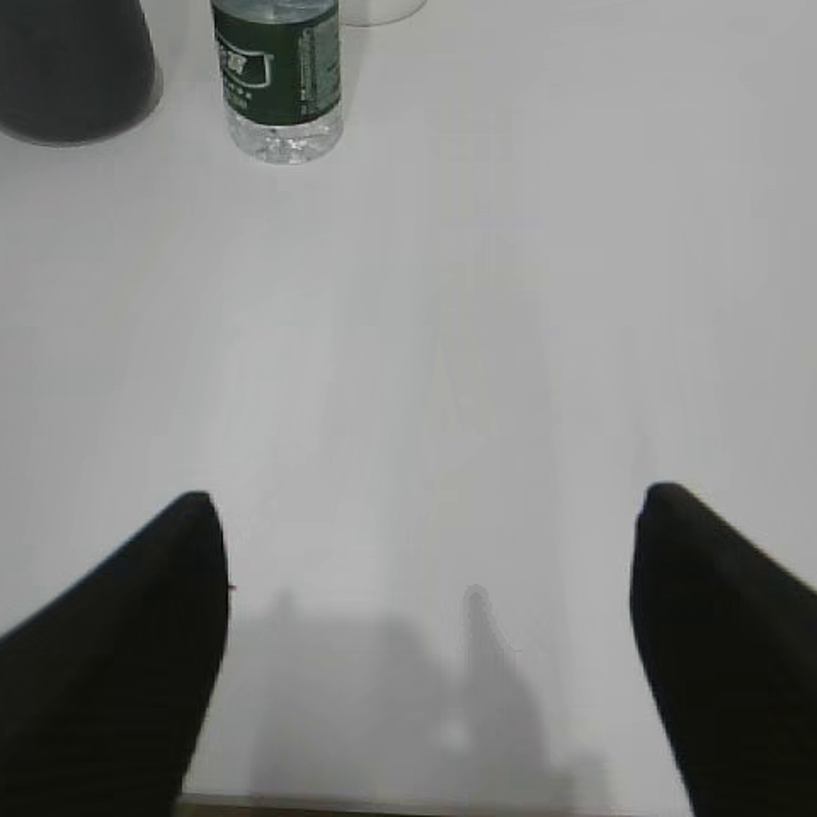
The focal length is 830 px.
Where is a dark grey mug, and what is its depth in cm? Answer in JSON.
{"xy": [51, 70], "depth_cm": 37.4}
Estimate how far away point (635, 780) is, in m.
0.261
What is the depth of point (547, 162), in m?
0.424
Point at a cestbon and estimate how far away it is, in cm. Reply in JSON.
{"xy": [276, 77], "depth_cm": 36.9}
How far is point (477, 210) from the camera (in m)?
0.401
